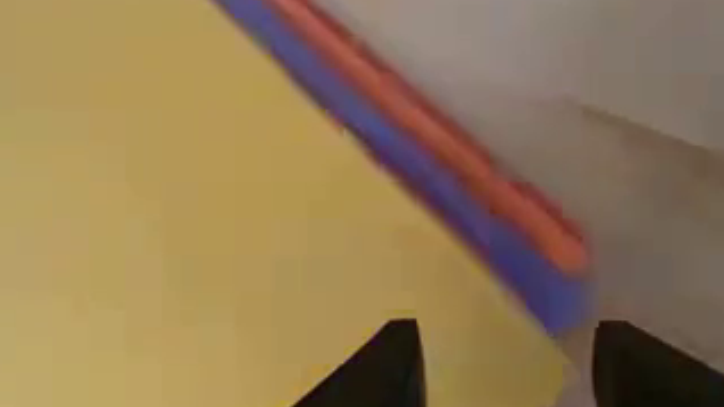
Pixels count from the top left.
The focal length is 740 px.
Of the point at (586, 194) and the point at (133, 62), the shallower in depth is the point at (586, 194).
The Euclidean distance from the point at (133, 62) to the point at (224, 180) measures 3 centimeters.
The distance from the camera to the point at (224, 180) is 14 centimeters.
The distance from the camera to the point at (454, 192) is 13 centimeters.
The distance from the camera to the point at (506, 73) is 12 centimeters.
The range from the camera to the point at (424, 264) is 13 centimeters.
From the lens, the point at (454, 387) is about 13 centimeters away.
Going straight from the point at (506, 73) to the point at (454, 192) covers 2 centimeters.
